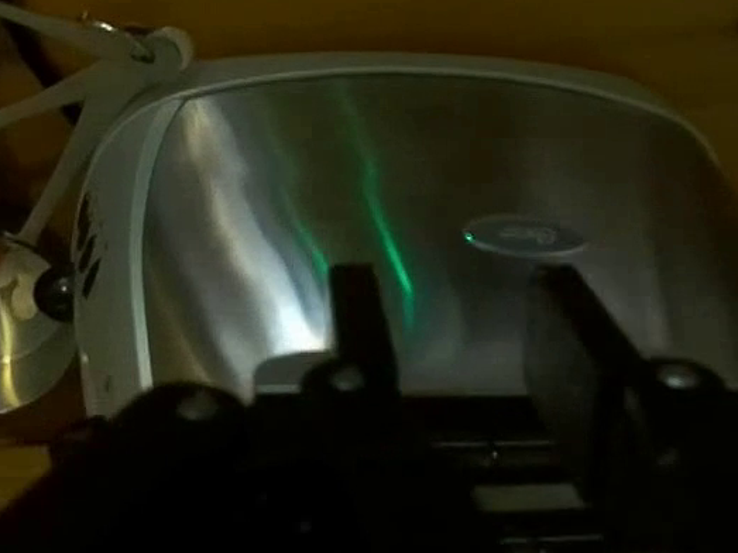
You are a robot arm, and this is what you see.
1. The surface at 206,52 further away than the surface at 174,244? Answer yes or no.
yes
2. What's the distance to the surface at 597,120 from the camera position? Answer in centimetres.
40.1 cm
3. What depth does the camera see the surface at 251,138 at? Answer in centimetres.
36.0 cm
